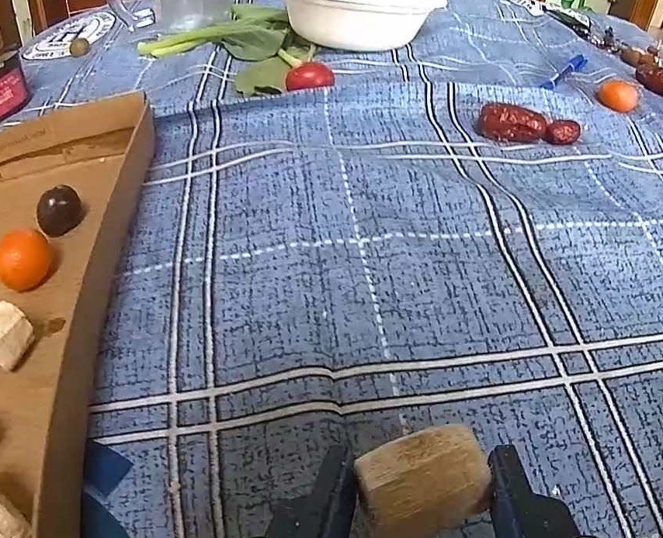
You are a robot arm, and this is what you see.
| measured distance the spot at pixel column 30, row 437 to the spot at pixel column 600, row 426 (centimeters) | 22.8 |
| measured distance the spot at pixel column 613, row 448 to the spot at pixel column 511, row 145 (centimeters) | 20.6 |
| measured distance the spot at pixel column 323, row 198 to the spot at pixel column 443, row 508 (centimeters) | 17.8 |
| the spot at pixel column 613, row 448 camera distance (centimeters) | 14.8 |
| lens-to-spot at pixel column 323, row 198 distance (centimeters) | 24.6 |
